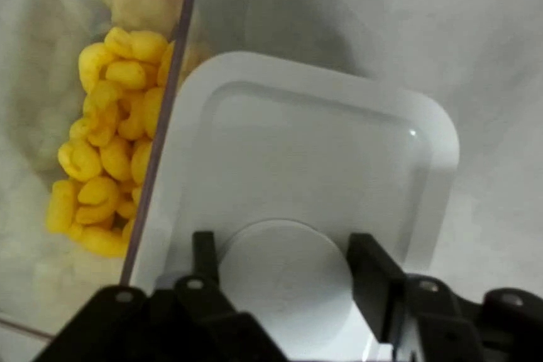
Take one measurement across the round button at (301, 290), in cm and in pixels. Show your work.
True span ≈ 5.3 cm
Endpoints: (239, 232), (344, 331)
Apparent span = √((344 − 239)² + (331 − 232)²) = 144 px
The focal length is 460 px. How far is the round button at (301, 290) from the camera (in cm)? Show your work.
Depth = focal length × true span / apparent span = 460 × 5.3 / 144 = 16.9 cm
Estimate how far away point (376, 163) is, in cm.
17.3
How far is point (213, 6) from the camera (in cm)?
31.3
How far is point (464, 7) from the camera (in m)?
0.285
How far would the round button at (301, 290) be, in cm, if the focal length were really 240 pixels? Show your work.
Depth = focal length × true span / apparent span = 240 × 5.3 / 144 = 8.8 cm
